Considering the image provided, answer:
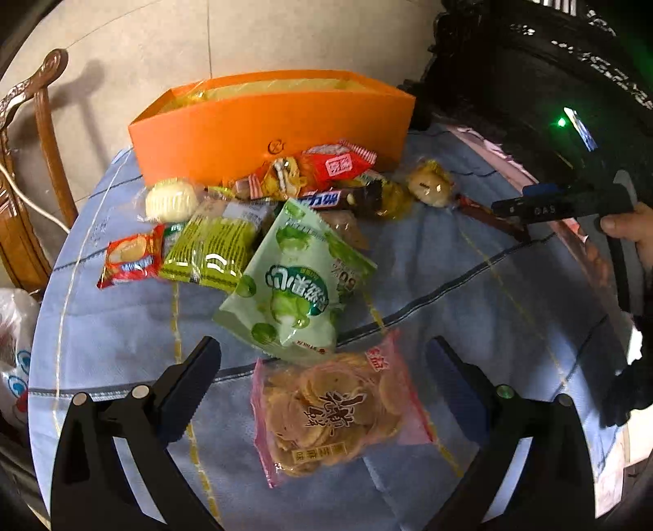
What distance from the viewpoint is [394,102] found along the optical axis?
0.797ft

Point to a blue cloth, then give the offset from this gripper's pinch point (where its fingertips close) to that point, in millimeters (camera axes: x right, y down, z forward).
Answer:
(469, 294), offset (135, -12, 76)

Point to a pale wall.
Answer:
(244, 36)

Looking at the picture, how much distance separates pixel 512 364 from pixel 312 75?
0.508m

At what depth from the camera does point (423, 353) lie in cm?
17.0

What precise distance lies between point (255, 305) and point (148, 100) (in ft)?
1.673

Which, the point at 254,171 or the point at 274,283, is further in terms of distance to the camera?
the point at 254,171

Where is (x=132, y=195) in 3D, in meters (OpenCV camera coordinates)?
(-0.278, -0.108, 0.277)

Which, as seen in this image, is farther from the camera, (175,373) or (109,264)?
(109,264)

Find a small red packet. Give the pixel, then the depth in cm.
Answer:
(130, 257), 18.0 cm

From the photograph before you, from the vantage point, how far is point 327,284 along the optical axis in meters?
0.173

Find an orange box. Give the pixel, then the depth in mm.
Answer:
[269,122], 227 mm

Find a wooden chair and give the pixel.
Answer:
[52, 150]

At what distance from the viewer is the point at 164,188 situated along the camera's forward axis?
19.8 cm

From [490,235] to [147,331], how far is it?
37.8 centimetres

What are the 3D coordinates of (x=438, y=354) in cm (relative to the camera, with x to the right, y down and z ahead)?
(4.7, 3.5, 9.3)

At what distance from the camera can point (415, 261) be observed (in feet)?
0.747

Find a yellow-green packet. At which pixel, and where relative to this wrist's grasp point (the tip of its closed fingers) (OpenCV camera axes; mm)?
[212,244], offset (-84, -54, 48)

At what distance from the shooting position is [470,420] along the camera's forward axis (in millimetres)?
61

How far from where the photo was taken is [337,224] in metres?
0.214

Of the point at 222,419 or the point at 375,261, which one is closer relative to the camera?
the point at 222,419

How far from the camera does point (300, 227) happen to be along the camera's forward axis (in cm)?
18.4

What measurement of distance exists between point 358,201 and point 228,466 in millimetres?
235
